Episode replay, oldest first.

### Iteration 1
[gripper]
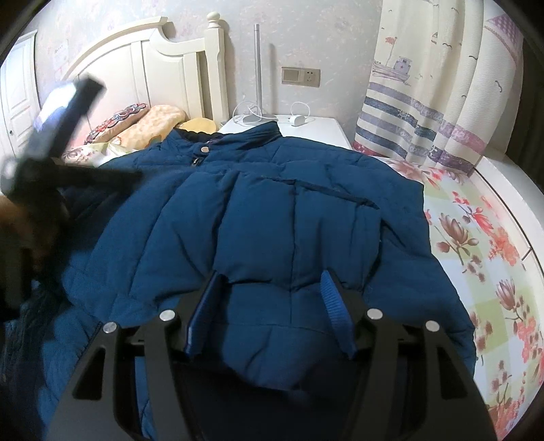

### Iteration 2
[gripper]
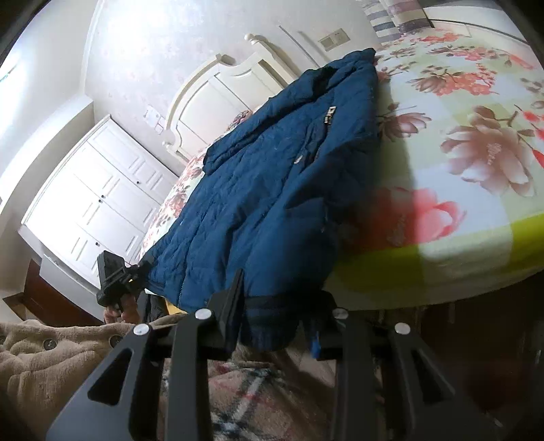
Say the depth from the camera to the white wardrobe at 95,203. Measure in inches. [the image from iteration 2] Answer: 67.3
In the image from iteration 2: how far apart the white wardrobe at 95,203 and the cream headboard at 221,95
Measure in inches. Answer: 69.6
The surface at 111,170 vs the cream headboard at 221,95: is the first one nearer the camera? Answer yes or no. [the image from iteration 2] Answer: No
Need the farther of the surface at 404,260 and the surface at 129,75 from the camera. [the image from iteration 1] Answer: surface at 129,75
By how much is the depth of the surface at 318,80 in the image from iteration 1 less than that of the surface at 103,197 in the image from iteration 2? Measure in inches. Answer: 39.5
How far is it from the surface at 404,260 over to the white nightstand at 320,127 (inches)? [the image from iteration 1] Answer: 31.1
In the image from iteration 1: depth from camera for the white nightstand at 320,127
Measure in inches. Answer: 30.8
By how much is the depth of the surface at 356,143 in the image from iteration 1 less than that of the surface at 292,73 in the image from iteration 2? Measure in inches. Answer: 15.3
